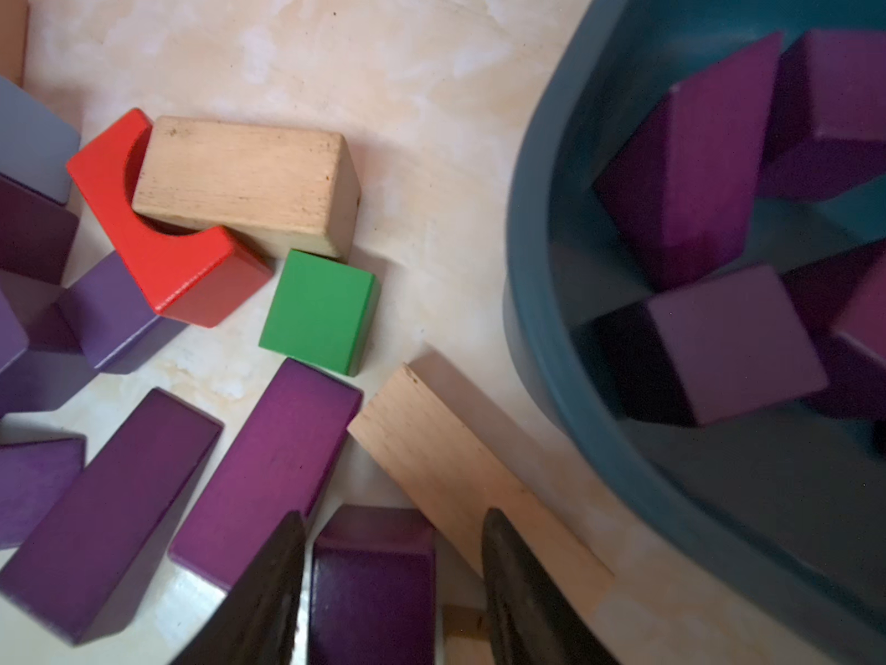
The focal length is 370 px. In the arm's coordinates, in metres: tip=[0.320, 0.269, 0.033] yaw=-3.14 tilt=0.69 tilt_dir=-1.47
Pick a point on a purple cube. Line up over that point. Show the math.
Purple cube: at (373, 610)
Where the gripper would land: (391, 532)
Gap right in the image ≈ -0.003 m
Gap up in the image ≈ -0.010 m
Image right, in the arm's axes = (cos(yaw), sin(yaw)) = (cos(-3.14), sin(-3.14)) = (-1.000, -0.002)
Image up, in the arm's axes = (-sin(yaw), cos(yaw)) = (0.002, -1.000)
Move = gap right · image right + gap up · image up = -0.003 · (-1.000, -0.002) + (-0.010) · (0.002, -1.000) = (0.003, 0.010) m
Target = tip + move = (0.320, 0.269) + (0.003, 0.010) = (0.323, 0.279) m
Distance to move = √(0.003² + 0.010²) = 0.010 m
Lined up before moving (within 0.02 m)? 0.010 < 0.02, so yes
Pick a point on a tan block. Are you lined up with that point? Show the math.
Tan block: at (270, 183)
Where the gripper would land: (391, 532)
Gap right in the image ≈ -0.035 m
Gap up in the image ≈ 0.087 m
Image right, in the arm's axes = (cos(yaw), sin(yaw)) = (cos(-3.14), sin(-3.14)) = (-1.000, -0.002)
Image up, in the arm's axes = (-sin(yaw), cos(yaw)) = (0.002, -1.000)
Move = gap right · image right + gap up · image up = -0.035 · (-1.000, -0.002) + 0.087 · (0.002, -1.000) = (0.035, -0.087) m
Target = tip + move = (0.320, 0.269) + (0.035, -0.087) = (0.355, 0.182) m
Distance to move = √(0.035² + (-0.087)²) = 0.094 m
Lined up (within 0.02 m)? 0.094 ≥ 0.02, so no
